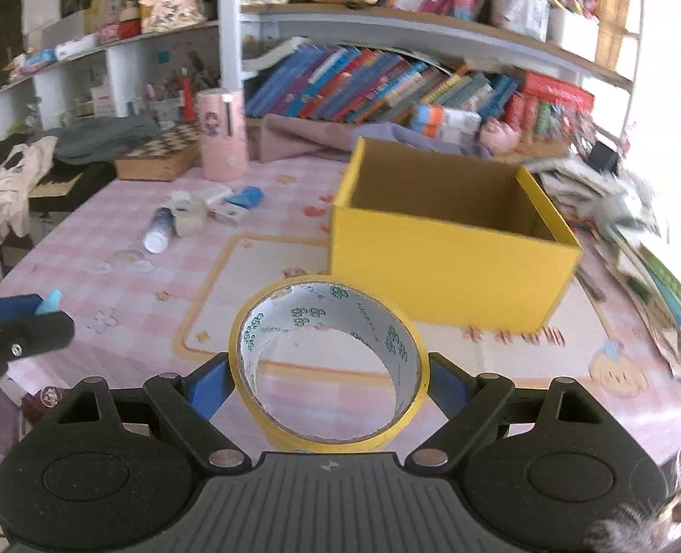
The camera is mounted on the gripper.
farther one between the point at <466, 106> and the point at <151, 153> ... The point at <466, 106>.
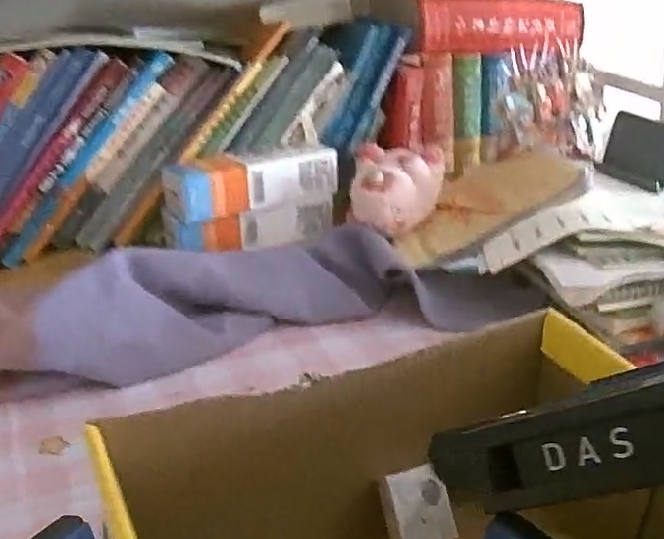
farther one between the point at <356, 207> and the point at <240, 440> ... The point at <356, 207>.
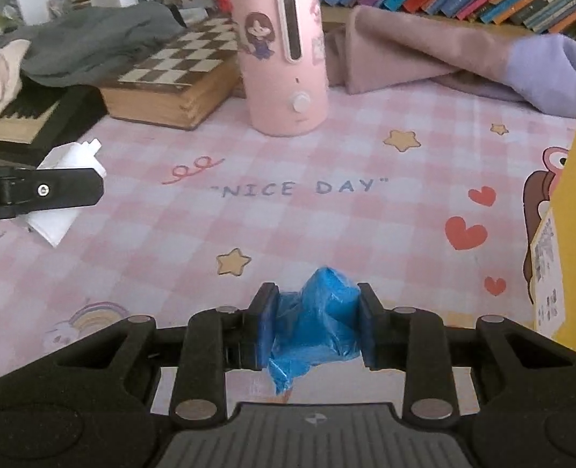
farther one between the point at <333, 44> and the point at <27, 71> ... The point at <27, 71>.
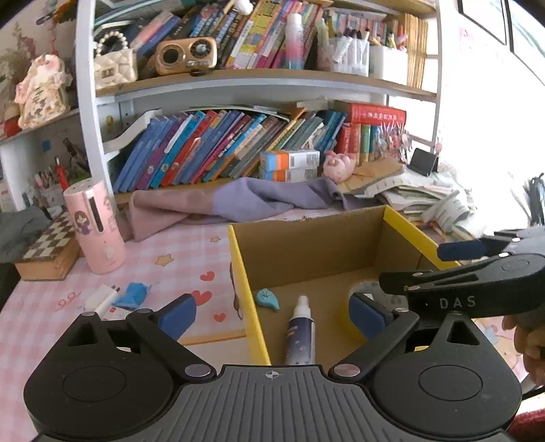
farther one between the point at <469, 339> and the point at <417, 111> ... The point at <417, 111>.
